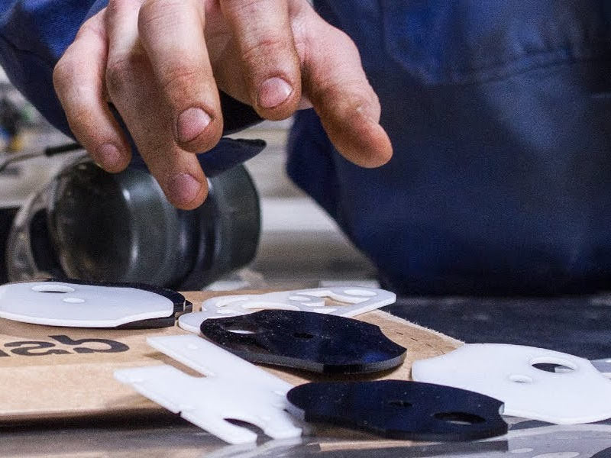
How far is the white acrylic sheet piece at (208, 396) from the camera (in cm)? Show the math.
Edge pixels: (147, 342), (300, 423)
Physical size ≈ 5.4 cm
Apparent size = √((300 − 147)² + (423 − 342)²) = 173 px
Focal length ≈ 2110 px
Depth = focal length × physical size / apparent size = 2110 × 5.4 / 173 = 65.9 cm
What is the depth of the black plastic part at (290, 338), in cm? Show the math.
Edge pixels: (200, 326), (405, 356)
Physical size ≈ 7.0 cm
Apparent size = √((405 − 200)² + (356 − 326)²) = 207 px
Depth = focal length × physical size / apparent size = 2110 × 7.0 / 207 = 71.4 cm
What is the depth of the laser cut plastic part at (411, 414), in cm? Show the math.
Edge pixels: (288, 399), (504, 419)
Physical size ≈ 6.8 cm
Apparent size = √((504 − 288)² + (419 − 399)²) = 217 px
Depth = focal length × physical size / apparent size = 2110 × 6.8 / 217 = 66.1 cm
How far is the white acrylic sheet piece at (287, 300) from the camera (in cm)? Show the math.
Edge pixels: (179, 318), (394, 296)
Physical size ≈ 8.1 cm
Apparent size = √((394 − 179)² + (318 − 296)²) = 216 px
Depth = focal length × physical size / apparent size = 2110 × 8.1 / 216 = 79.1 cm
